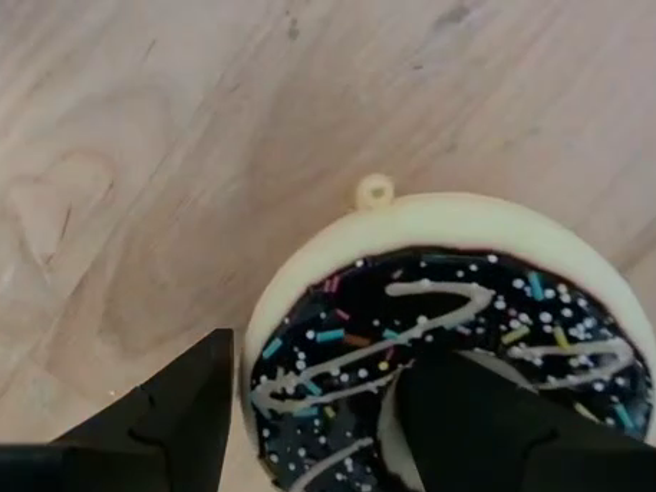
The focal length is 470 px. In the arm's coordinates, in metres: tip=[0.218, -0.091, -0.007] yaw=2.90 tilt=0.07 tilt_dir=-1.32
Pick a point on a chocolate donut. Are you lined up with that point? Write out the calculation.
Chocolate donut: at (458, 326)
Spot straight below the gripper: (309, 344)
Error right in the image ≈ 0.025 m
Error up in the image ≈ 0.015 m
Image right, in the arm's axes = (cos(yaw), sin(yaw)) = (cos(2.90), sin(2.90)) = (-0.971, 0.239)
Image up, in the arm's axes = (-sin(yaw), cos(yaw)) = (-0.239, -0.971)
Move = error right × image right + error up × image up = 0.025 × (-0.971, 0.239) + 0.015 × (-0.239, -0.971) = (-0.028, -0.009) m
New position = tip + move = (0.218, -0.091) + (-0.028, -0.009) = (0.190, -0.100) m
Distance to move = √((-0.028)² + (-0.009)²) = 0.029 m
Lined up (within 0.02 m)? 0.029 ≥ 0.02, so no
